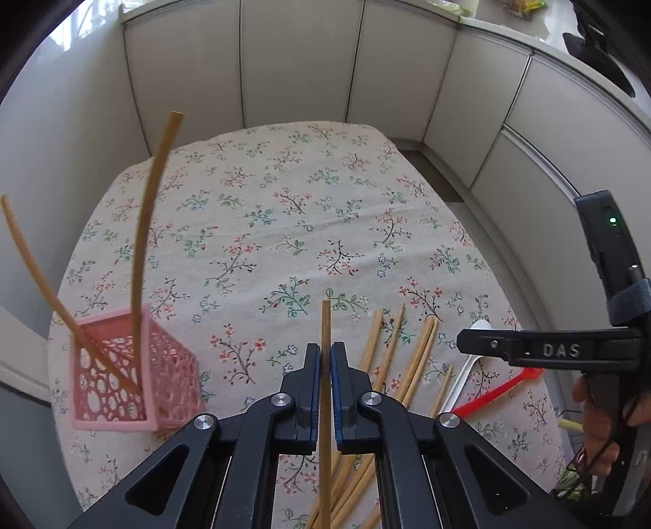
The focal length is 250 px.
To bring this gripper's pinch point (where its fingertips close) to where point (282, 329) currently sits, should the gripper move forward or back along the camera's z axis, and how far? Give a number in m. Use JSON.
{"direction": "forward", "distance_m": 0.104}

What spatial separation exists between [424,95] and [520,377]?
1.10 meters

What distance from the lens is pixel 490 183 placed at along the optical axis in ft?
2.34

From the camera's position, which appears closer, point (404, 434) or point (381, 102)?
point (404, 434)

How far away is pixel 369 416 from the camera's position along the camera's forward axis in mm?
73

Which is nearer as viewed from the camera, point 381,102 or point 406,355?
point 406,355

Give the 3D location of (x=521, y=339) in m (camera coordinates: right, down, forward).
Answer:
(0.112, 0.031, 0.111)

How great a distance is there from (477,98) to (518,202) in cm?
42.4

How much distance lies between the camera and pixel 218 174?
1.145ft

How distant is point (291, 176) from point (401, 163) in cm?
20.6

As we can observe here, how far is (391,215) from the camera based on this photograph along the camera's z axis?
1.097ft

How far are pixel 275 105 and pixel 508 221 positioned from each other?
3.050 feet

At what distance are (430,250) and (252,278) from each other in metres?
0.22

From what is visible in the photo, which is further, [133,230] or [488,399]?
[133,230]

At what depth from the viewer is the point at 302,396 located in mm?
82

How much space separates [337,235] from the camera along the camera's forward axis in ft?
1.00

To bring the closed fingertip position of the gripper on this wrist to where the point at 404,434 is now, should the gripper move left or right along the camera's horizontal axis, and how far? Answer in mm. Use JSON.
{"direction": "right", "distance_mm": 23}

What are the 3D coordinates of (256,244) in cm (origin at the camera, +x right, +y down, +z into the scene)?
(-8.3, -4.9, 28.8)

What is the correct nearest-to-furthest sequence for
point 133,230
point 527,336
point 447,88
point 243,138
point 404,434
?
point 404,434 < point 527,336 < point 133,230 < point 243,138 < point 447,88

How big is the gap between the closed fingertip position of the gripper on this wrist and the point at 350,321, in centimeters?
11.8

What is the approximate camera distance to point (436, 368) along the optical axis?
227 millimetres

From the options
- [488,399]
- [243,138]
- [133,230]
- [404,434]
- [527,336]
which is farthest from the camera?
[243,138]

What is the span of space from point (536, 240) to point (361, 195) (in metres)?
0.65

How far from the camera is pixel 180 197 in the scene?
320 mm

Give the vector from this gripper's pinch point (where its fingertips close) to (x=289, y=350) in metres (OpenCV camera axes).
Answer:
(-0.034, 0.025, 0.094)

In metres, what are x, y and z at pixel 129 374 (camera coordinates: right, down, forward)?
(-0.179, 0.080, 0.164)

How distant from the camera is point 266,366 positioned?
21.4 cm
